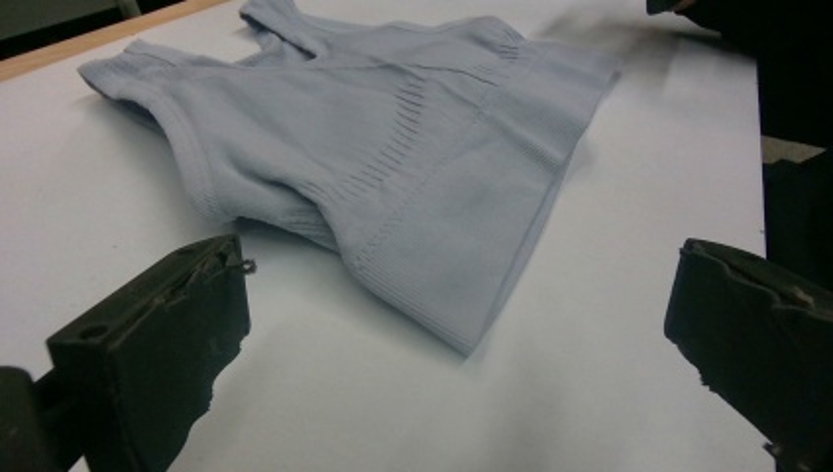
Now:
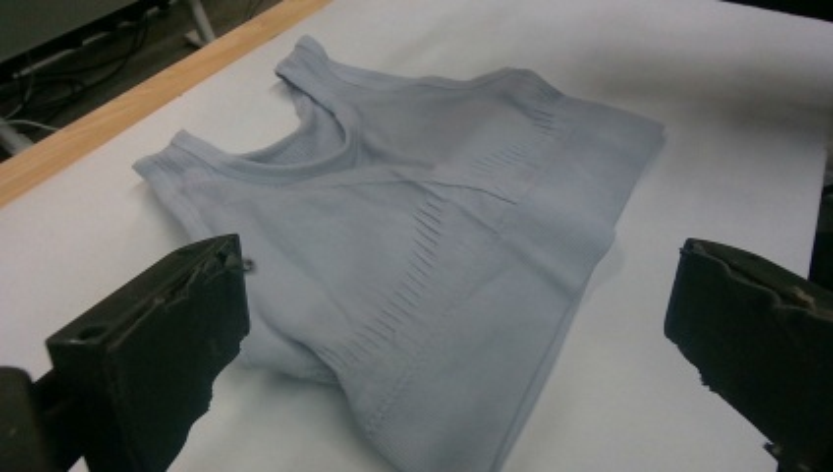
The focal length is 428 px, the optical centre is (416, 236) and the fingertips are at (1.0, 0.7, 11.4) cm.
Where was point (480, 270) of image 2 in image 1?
[465, 138]
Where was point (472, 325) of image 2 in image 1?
[462, 181]
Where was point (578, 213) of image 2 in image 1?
[555, 99]
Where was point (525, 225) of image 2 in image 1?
[507, 103]
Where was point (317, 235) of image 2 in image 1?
[294, 105]
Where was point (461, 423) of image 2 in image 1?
[458, 263]
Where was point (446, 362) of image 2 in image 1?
[439, 208]
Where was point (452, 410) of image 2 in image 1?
[448, 250]
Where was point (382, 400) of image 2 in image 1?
[372, 234]
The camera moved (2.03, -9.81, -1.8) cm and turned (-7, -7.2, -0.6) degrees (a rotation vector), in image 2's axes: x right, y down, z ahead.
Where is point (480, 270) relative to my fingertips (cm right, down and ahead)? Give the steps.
Same point in image 1: (465, 138)
Lens distortion: small
Corrected for the turn = (465, 138) rotated by (7, 7.2, 0.6) degrees = (525, 79)
Parallax in y = 79 - 270 = -191 px
Pixels from centre = 79 - 236 = -157 px
Depth = (focal length × move down - pixels from centre × move ahead) / parallax = (428 × (-9.81) - (-157) × (-1.8)) / (-191) = (-4198.68 - 282.6) / (-191) = -4481.28 / (-191) = 23.5 cm
Right of the camera = (x - centre x) × depth / focal length = (480 - 416) × 23.5 / 428 = 3.5 cm
Down from the camera = (y - centre y) × depth / focal length = (270 - 236) × 23.5 / 428 = 1.9 cm
Offset = (right, down, depth) - fingertips = (3.5, 1.9, 23.5) - (1.0, 0.7, 11.4) = (2.5, 1.2, 12.1) cm
Would closing now pinch that exact spot? no
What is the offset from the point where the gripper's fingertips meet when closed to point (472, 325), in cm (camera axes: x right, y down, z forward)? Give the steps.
Same point in image 1: (462, 181)
Lens distortion: small
Corrected for the turn = (462, 181) rotated by (7, 7.2, 0.6) degrees = (520, 126)
Parallax in y = 126 - 325 = -199 px
Pixels from centre = 126 - 236 = -110 px
Depth = (focal length × move down - pixels from centre × move ahead) / parallax = (428 × (-9.81) - (-110) × (-1.8)) / (-199) = (-4198.68 - 198) / (-199) = -4396.68 / (-199) = 22.1 cm
Right of the camera = (x - centre x) × depth / focal length = (472 - 416) × 22.1 / 428 = 2.9 cm
Down from the camera = (y - centre y) × depth / focal length = (325 - 236) × 22.1 / 428 = 4.6 cm
Offset = (right, down, depth) - fingertips = (2.9, 4.6, 22.1) - (1.0, 0.7, 11.4) = (1.9, 3.9, 10.7) cm
Would closing now pinch that exact spot? no
